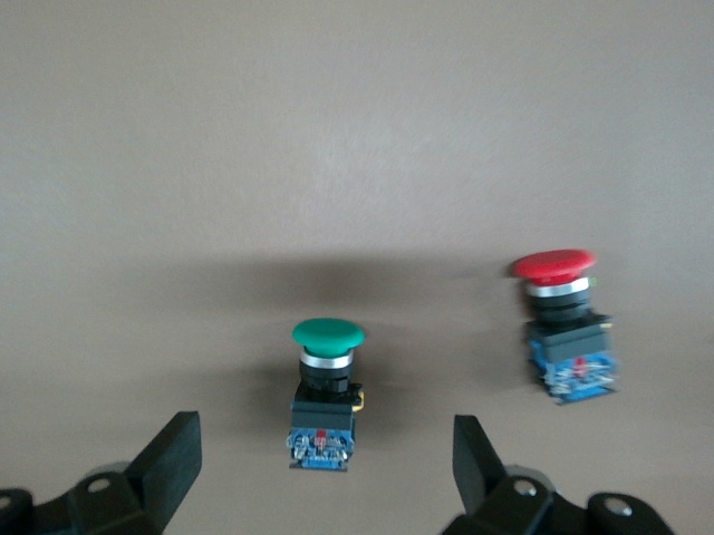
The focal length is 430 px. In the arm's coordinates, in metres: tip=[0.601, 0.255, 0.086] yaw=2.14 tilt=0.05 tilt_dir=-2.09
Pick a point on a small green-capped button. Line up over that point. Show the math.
Small green-capped button: pixel (326, 337)
Spot straight below the gripper: (341, 371)
Error right in the image ≈ -0.008 m
Error up in the image ≈ 0.019 m
Image right, in the arm's axes = (cos(yaw), sin(yaw)) = (cos(2.14), sin(2.14)) = (-0.539, 0.842)
Image up, in the arm's axes = (-sin(yaw), cos(yaw)) = (-0.842, -0.539)
Move = error right * image right + error up * image up = -0.008 * (-0.539, 0.842) + 0.019 * (-0.842, -0.539) = (-0.012, -0.017) m
Target = tip + move = (0.601, 0.255) + (-0.012, -0.017) = (0.589, 0.238) m
Length of the move = sqrt((-0.012)^2 + (-0.017)^2) = 0.021 m
Lined up to begin with (within 0.02 m)? 0.021 >= 0.02, so no
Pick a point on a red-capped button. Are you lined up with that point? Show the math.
Red-capped button: pixel (551, 268)
Spot straight below the gripper: (341, 371)
Error right in the image ≈ 0.111 m
Error up in the image ≈ 0.055 m
Image right, in the arm's axes = (cos(yaw), sin(yaw)) = (cos(2.14), sin(2.14)) = (-0.539, 0.842)
Image up, in the arm's axes = (-sin(yaw), cos(yaw)) = (-0.842, -0.539)
Move = error right * image right + error up * image up = 0.111 * (-0.539, 0.842) + 0.055 * (-0.842, -0.539) = (-0.106, 0.064) m
Target = tip + move = (0.601, 0.255) + (-0.106, 0.064) = (0.495, 0.319) m
Length of the move = sqrt((-0.106)^2 + 0.064^2) = 0.124 m
Lined up (within 0.02 m)? 0.124 >= 0.02, so no
